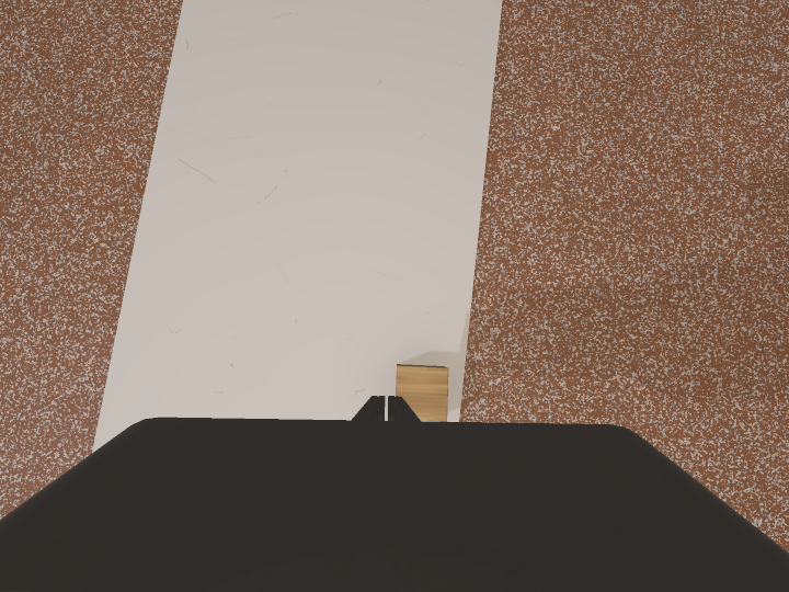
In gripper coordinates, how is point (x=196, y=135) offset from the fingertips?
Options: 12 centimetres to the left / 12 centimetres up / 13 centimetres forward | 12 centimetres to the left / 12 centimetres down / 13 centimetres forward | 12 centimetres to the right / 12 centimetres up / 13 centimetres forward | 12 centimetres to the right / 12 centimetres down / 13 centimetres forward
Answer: 12 centimetres to the left / 12 centimetres up / 13 centimetres forward
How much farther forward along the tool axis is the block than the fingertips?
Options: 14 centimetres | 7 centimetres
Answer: 7 centimetres
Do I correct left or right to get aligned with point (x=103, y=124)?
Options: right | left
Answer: left
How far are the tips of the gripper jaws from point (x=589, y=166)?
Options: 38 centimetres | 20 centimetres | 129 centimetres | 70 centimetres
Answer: 20 centimetres
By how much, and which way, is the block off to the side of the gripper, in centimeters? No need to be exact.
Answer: 2 centimetres to the right
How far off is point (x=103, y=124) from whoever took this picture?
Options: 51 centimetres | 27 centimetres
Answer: 27 centimetres
